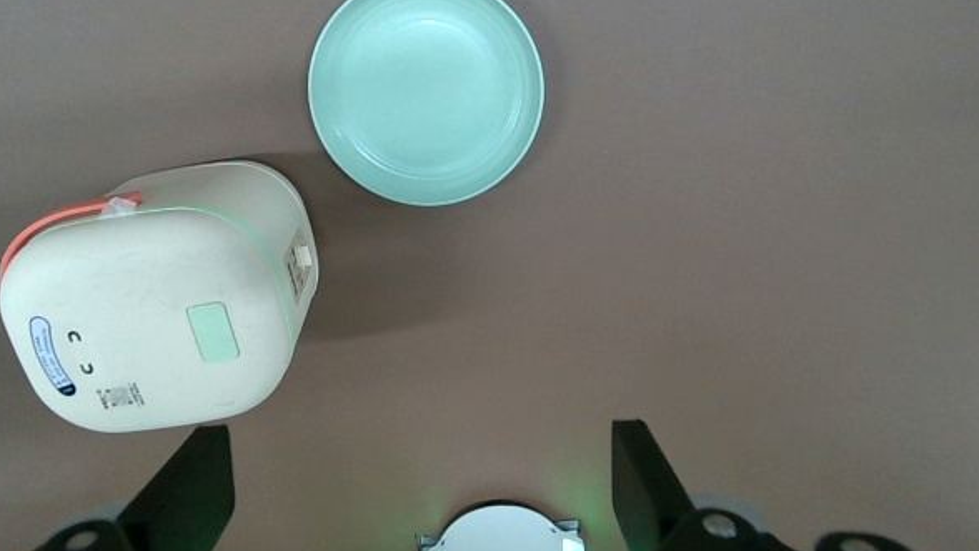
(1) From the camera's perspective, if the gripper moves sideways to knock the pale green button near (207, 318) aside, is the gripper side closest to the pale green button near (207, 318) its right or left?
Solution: left
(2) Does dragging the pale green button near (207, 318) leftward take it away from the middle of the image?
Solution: yes
